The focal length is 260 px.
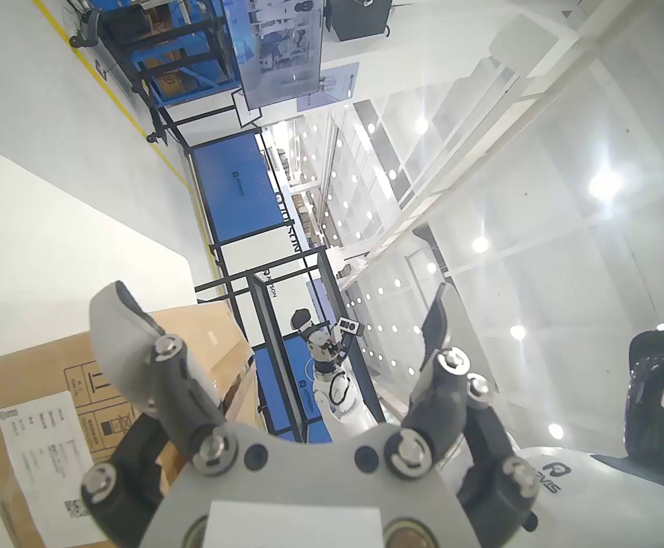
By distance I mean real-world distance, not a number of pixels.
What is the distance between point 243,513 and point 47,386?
0.217 meters

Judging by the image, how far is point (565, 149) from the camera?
3.736 meters

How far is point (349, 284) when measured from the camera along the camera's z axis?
25.140 ft

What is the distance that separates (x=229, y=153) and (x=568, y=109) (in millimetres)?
4759

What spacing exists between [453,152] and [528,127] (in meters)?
1.118

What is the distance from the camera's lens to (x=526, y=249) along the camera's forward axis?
14.579ft

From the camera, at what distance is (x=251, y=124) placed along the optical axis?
3.284 metres

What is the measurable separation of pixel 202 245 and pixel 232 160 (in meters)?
1.265

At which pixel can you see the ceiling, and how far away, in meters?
(522,201), 4.366 meters

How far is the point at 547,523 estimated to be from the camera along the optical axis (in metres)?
0.295

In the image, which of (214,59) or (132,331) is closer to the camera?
(132,331)

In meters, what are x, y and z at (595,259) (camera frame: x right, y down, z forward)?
(3.683, -0.206, 3.646)

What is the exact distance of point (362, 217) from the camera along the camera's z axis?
707.3 cm

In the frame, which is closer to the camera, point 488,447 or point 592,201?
point 488,447

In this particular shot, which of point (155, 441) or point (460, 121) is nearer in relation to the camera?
point (155, 441)

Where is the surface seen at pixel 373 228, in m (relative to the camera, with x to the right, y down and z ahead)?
(1.123, -1.230, 7.132)

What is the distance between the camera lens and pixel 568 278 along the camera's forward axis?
13.062 feet

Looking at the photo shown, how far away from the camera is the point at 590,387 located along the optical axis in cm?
385.8
